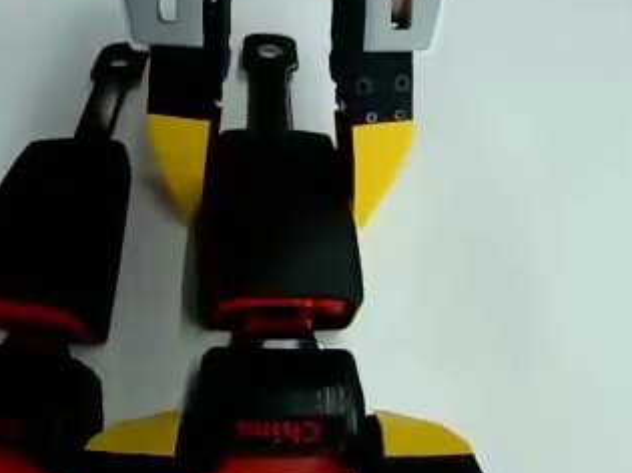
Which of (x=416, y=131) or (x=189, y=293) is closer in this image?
(x=189, y=293)

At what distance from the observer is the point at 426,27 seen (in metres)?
0.12

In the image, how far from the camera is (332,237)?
141 mm

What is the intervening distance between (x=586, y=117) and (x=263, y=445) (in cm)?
29.4

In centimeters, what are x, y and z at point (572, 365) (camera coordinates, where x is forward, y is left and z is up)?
(16.8, -12.1, -6.1)

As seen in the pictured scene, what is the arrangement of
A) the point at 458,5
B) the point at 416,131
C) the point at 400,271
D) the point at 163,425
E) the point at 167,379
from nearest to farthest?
the point at 163,425
the point at 167,379
the point at 400,271
the point at 416,131
the point at 458,5

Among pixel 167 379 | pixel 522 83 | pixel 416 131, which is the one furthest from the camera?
pixel 522 83

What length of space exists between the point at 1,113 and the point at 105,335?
0.470 ft

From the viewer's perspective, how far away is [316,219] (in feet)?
0.47

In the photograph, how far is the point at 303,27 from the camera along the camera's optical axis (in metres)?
0.24

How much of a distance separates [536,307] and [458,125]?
10.5 cm

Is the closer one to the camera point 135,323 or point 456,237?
point 135,323

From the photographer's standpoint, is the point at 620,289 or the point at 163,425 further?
the point at 620,289

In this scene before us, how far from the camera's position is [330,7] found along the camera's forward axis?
252mm

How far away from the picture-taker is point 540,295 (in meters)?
0.18

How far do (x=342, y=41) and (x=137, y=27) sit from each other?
2.56 inches

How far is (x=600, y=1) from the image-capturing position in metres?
0.40

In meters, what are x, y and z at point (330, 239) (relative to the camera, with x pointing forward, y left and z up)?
(0.141, -0.005, -0.001)

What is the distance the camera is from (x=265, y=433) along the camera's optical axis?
0.11 meters

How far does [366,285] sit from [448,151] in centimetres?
8.9

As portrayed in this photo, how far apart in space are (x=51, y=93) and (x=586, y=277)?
297 mm

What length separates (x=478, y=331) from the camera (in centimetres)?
16.8

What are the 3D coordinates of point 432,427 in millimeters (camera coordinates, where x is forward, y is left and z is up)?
(98, -30, -48)
